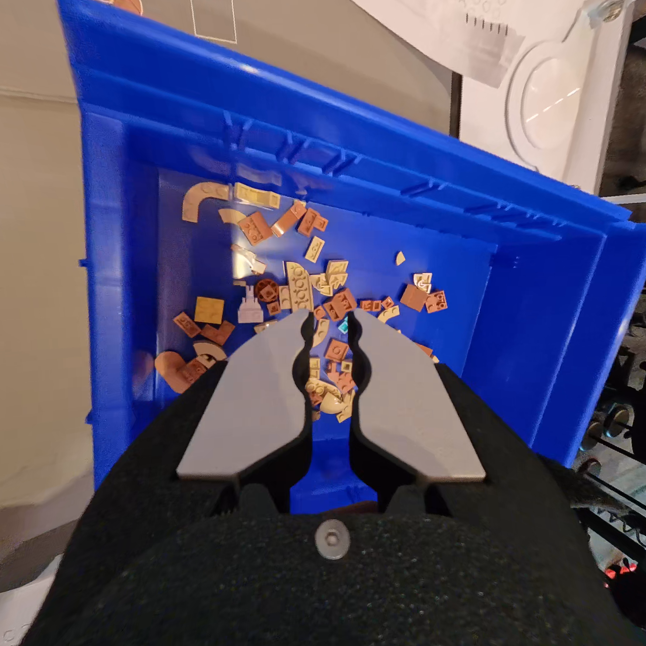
[request] In three-dimensional space, how far apart are the point at [447, 338] and the blue bin at [533, 325] in centimeters?
[reply] 6.5cm
[request] Would you say the blue bin at [533, 325] is behind the point at [171, 164], depth-wise, from the camera's view?
[reply] yes
[request] How far does the point at [560, 316] lie from the point of view of this shot in centimeters?
[reply] 21.0cm
[request] I'm trying to figure out if the point at [576, 368] or the point at [149, 216] is closer to the camera. Which?
[reply] the point at [149, 216]
